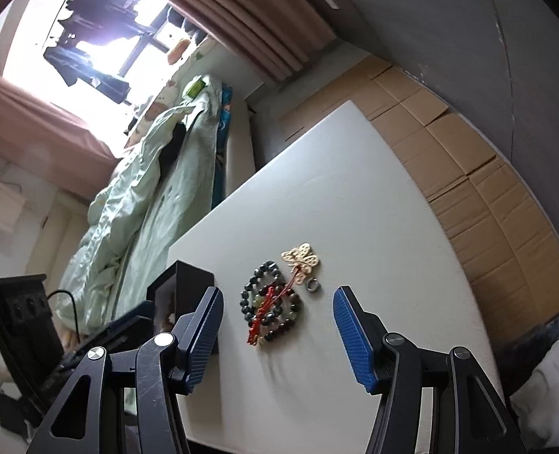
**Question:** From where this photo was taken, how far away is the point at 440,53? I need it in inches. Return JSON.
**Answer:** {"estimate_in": 17.0}

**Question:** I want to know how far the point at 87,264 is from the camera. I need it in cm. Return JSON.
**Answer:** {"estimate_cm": 106.6}

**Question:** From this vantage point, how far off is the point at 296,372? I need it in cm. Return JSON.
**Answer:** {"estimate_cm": 18.1}

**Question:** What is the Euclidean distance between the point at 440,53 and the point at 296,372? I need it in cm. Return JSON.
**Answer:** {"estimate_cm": 78.4}

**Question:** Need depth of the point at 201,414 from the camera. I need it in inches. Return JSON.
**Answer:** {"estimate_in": 8.8}

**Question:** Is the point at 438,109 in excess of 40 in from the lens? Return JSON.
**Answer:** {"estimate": false}

